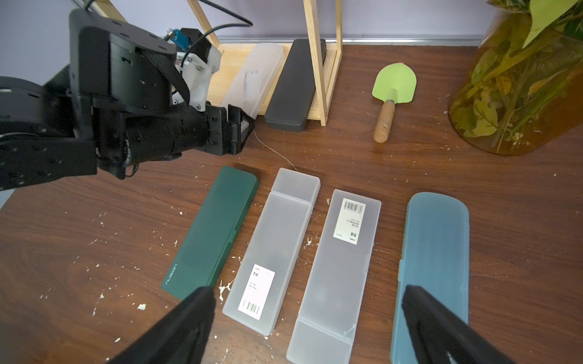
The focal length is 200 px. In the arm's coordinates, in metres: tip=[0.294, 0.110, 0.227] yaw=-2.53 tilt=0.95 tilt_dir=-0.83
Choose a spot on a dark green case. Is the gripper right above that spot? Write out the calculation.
Dark green case: at (211, 233)
Spot straight below the gripper: (328, 297)
Offset right in the image: about -0.180 m
Offset up in the image: about 0.082 m
Image right, in the arm's axes = (cos(yaw), sin(yaw)) = (cos(-2.53), sin(-2.53)) = (-0.819, -0.574)
Image up, in the arm's axes = (-sin(yaw), cos(yaw)) = (0.574, -0.819)
Move = offset right * image right + offset up * image up = -0.180 * (-0.819, -0.574) + 0.082 * (0.574, -0.819) = (0.194, 0.036) m
New position = tip + move = (0.294, 0.110) + (0.194, 0.036) = (0.488, 0.146) m
Distance to move = sqrt(0.194^2 + 0.036^2) = 0.197 m
Lined up (within 0.02 m)? 0.197 >= 0.02, so no
